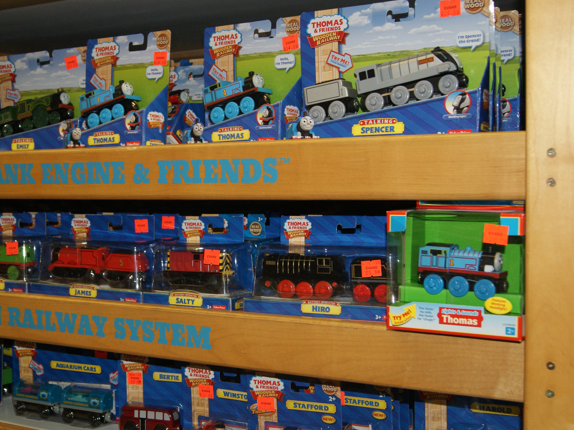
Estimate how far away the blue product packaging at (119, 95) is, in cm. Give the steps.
Edges: (124, 35), (124, 146)
Actual span ≈ 13.5 cm
Apparent span = 146 − 35 = 111 px
Focal length ≈ 830 px
Depth = focal length × actual span ÷ apparent span = 830 × 13.5 ÷ 111 = 100.9 cm
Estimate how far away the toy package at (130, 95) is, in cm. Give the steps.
Edges: (126, 35), (126, 146)
Actual span ≈ 13.6 cm
Apparent span = 146 − 35 = 111 px
Depth = focal length × actual span ÷ apparent span = 830 × 13.6 ÷ 111 = 101.7 cm
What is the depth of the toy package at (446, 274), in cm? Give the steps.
Edges: (389, 274), (524, 274)
Actual span ≈ 12.2 cm
Apparent span = 524 − 389 = 135 px
Depth = focal length × actual span ÷ apparent span = 830 × 12.2 ÷ 135 = 75.0 cm
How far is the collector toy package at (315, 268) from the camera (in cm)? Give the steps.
Edges: (253, 271), (388, 271)
Actual span ≈ 13.3 cm
Apparent span = 388 − 253 = 135 px
Depth = focal length × actual span ÷ apparent span = 830 × 13.3 ÷ 135 = 81.8 cm
